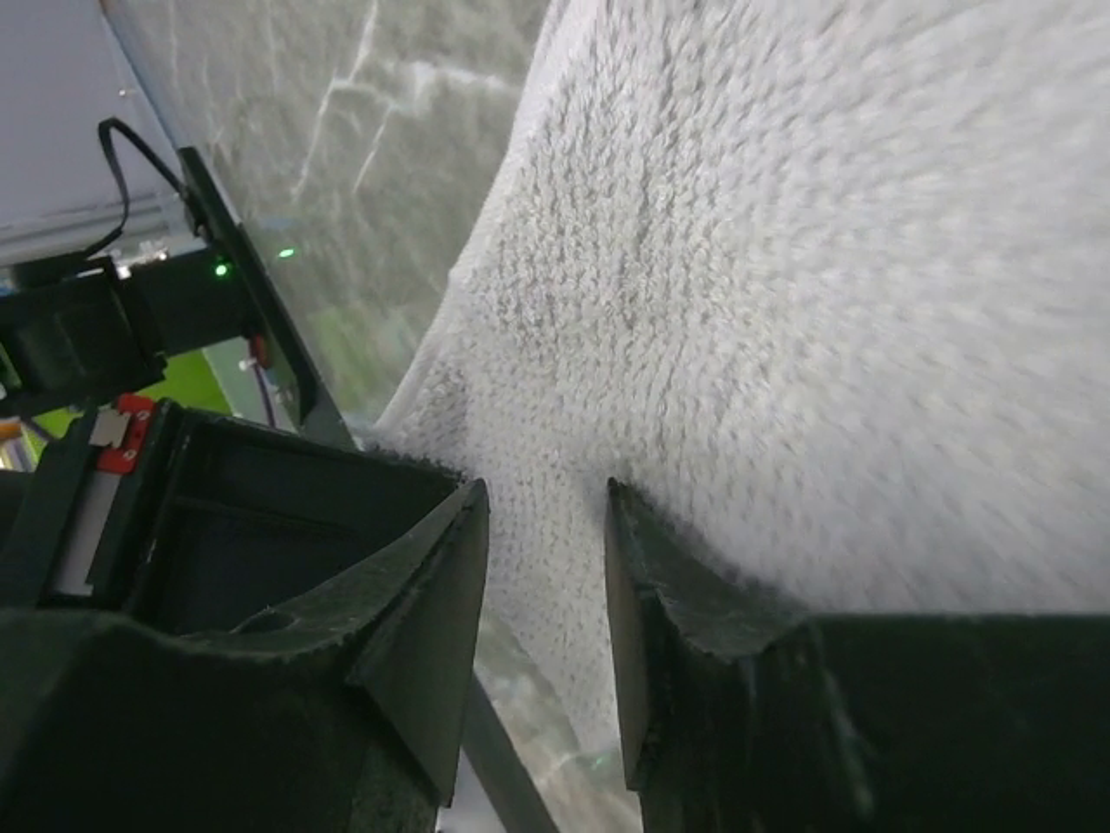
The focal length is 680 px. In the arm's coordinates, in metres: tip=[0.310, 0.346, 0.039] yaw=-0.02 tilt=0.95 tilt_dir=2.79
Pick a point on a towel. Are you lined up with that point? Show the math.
Towel: pixel (781, 261)
Spot straight below the gripper: (615, 463)
Error right in the picture ~ 0.034 m
Error up in the picture ~ 0.060 m
Picture right, in the arm's axes = (cos(yaw), sin(yaw)) = (cos(-0.02), sin(-0.02)) = (1.000, -0.020)
Picture up, in the arm's axes = (-sin(yaw), cos(yaw)) = (0.020, 1.000)
Move = error right * picture right + error up * picture up = 0.034 * (1.000, -0.020) + 0.060 * (0.020, 1.000) = (0.035, 0.059) m
Target = tip + move = (0.310, 0.346) + (0.035, 0.059) = (0.345, 0.405) m
Length of the move = sqrt(0.035**2 + 0.059**2) = 0.069 m
Lined up (within 0.02 m)? 0.069 >= 0.02, so no
